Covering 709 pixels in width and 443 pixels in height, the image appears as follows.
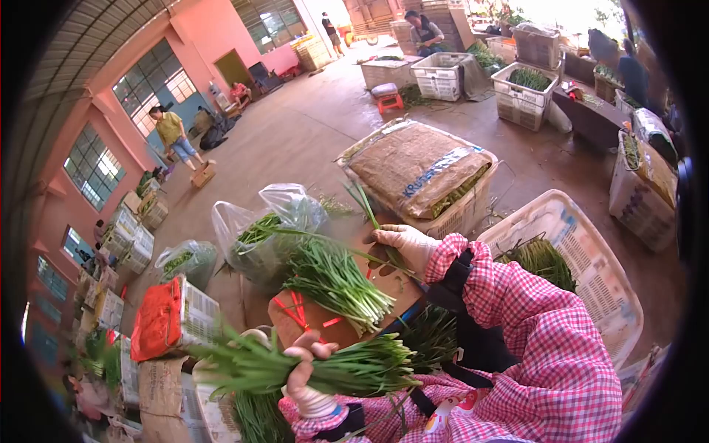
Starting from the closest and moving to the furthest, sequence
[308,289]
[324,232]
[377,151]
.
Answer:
[308,289], [377,151], [324,232]

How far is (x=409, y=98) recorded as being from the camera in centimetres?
204.8

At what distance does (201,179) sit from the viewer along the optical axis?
2.774 m

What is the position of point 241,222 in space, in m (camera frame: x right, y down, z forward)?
(-0.590, 0.036, 1.181)

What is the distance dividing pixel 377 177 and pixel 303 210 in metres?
0.354

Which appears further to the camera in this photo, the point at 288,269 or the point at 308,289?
the point at 288,269

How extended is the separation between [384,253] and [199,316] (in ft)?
4.009

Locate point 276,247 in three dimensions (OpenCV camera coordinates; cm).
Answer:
(-31.1, 13.6, 95.8)

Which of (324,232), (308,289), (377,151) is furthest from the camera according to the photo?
(324,232)

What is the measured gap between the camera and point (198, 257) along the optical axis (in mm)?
1347

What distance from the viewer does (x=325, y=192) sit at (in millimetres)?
1626

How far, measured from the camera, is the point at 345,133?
2070 millimetres

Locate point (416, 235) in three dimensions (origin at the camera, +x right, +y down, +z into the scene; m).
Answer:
(0.116, 0.033, 0.370)

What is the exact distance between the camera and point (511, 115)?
1321 millimetres

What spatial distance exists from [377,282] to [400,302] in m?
0.106

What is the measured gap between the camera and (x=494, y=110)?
5.247 feet

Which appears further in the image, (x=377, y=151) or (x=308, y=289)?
(x=377, y=151)

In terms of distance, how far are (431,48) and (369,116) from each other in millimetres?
1409

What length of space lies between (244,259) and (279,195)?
0.355 metres

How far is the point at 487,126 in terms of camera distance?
4.771 ft

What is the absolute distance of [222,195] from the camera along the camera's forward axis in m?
2.371

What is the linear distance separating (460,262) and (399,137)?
764mm
